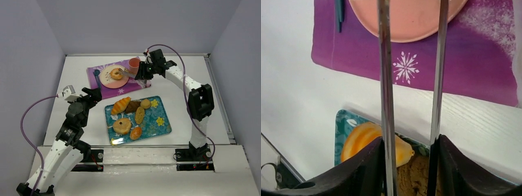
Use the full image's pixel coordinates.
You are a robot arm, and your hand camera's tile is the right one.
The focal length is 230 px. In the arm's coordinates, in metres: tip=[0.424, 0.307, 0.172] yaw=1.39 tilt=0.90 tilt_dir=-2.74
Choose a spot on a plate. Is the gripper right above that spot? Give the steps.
Plate: pixel (413, 16)
Spot straight below the gripper: (484, 110)
Error right in the picture ≈ -0.084 m
Error up in the picture ≈ 0.109 m
Picture right, in the arm's axes = (cos(yaw), sin(yaw)) = (cos(1.39), sin(1.39)) = (0.180, 0.984)
Picture up, in the arm's axes = (-sin(yaw), cos(yaw)) = (-0.984, 0.180)
Move = error right * picture right + error up * picture up = -0.084 * (0.180, 0.984) + 0.109 * (-0.984, 0.180) = (-0.122, -0.063) m
Target = tip + move = (0.424, 0.307) + (-0.122, -0.063) = (0.302, 0.244) m
Distance to move = sqrt((-0.122)^2 + (-0.063)^2) = 0.137 m
Lined up (within 0.02 m)? 0.137 >= 0.02, so no
